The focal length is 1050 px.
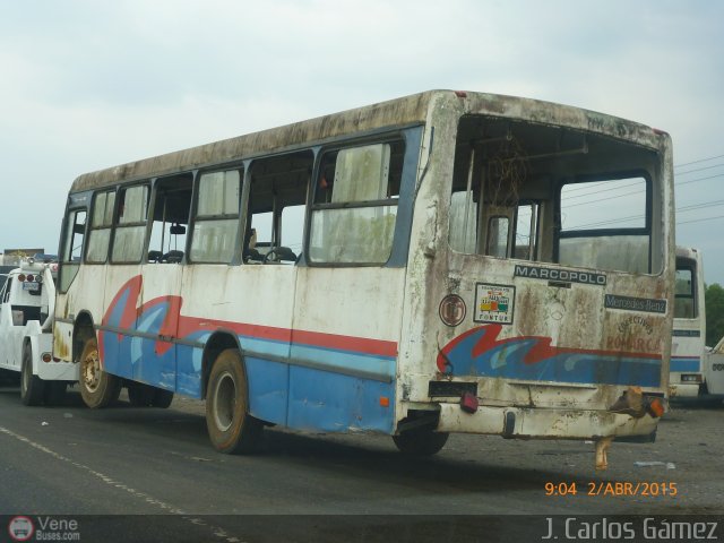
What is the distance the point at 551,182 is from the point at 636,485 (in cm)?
290

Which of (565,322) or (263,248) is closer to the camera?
(565,322)

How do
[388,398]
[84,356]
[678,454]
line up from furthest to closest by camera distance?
[84,356], [678,454], [388,398]

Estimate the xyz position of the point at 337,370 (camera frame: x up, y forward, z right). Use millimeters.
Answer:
(-834, 8883, -205)

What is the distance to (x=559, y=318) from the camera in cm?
874

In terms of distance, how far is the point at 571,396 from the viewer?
8789mm

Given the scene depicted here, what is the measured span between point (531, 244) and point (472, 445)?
4124 mm

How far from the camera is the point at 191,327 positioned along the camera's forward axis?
11.6 metres

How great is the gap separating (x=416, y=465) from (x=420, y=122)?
405 cm

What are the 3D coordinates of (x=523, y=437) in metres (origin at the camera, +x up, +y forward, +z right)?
(-1.33, 8.45, 1.29)

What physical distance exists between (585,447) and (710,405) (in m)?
10.7

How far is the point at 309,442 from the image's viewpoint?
501 inches

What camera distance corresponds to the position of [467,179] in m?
9.16

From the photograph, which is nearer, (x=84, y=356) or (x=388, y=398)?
(x=388, y=398)

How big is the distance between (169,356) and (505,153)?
15.8 feet

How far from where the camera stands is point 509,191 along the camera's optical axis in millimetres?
9836

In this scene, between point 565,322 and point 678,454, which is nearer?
point 565,322

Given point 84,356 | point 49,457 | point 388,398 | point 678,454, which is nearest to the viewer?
point 388,398

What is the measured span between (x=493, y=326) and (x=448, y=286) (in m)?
0.55

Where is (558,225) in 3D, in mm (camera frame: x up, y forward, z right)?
(434, 9992, 1861)

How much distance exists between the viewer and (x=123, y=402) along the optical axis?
18250 mm

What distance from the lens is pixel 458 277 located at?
821 centimetres

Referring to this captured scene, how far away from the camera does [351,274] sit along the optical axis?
8859mm
